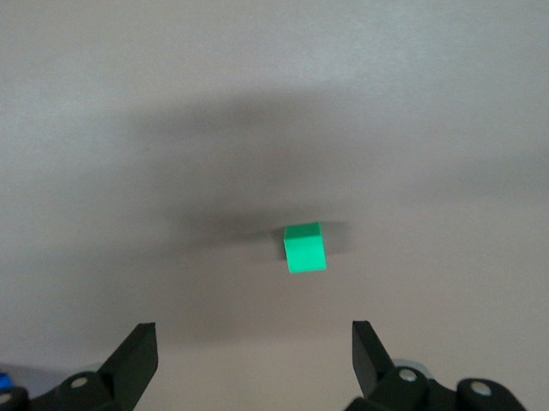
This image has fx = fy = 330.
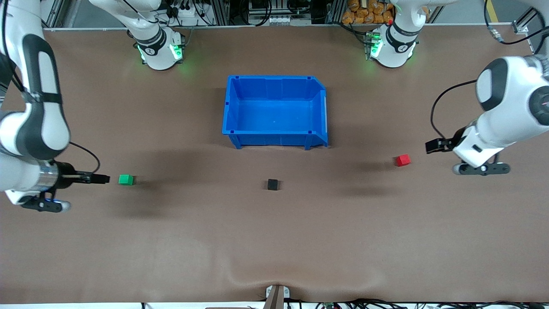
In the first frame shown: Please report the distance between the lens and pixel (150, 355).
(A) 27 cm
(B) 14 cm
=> B
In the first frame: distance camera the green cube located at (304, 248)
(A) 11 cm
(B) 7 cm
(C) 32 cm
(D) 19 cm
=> C
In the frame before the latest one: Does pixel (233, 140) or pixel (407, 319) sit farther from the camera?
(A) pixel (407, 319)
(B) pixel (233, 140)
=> A
